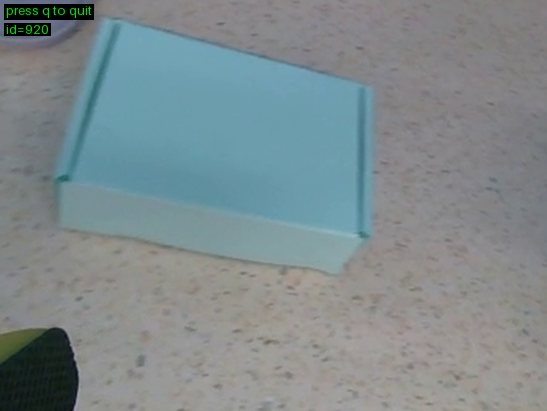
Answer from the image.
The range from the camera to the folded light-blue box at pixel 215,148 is 30.0 centimetres.
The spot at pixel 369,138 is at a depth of 33.0 centimetres.
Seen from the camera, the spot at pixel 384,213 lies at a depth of 36.1 centimetres.
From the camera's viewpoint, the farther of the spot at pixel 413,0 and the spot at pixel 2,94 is the spot at pixel 413,0.
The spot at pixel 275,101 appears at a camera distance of 32.2 centimetres.
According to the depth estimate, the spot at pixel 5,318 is 28.2 centimetres from the camera.
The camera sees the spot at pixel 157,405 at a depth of 28.2 centimetres.
